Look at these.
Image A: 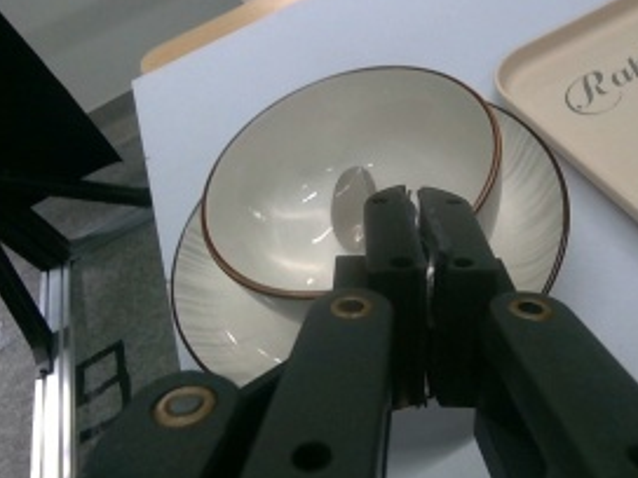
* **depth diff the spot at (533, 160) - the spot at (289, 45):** -19.7 cm.
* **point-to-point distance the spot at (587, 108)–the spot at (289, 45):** 24.3 cm.
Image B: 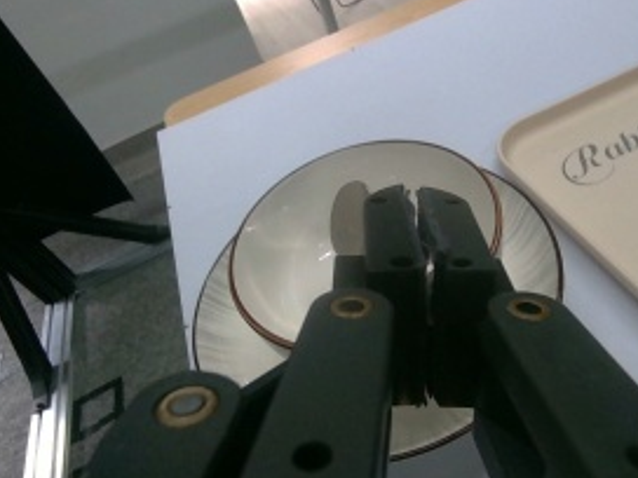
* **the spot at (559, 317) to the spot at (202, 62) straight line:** 191.2 cm.
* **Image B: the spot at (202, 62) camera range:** 182.7 cm.
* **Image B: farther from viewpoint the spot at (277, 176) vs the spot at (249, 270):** The spot at (277, 176).
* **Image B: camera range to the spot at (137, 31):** 170.3 cm.
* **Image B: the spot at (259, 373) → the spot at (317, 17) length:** 241.3 cm.
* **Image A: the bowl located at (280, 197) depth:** 22.8 cm.
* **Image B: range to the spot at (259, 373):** 24.5 cm.
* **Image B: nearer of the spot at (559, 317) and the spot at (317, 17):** The spot at (559, 317).
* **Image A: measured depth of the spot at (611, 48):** 28.4 cm.
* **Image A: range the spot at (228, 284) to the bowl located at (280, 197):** 4.8 cm.
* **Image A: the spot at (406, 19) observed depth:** 38.4 cm.
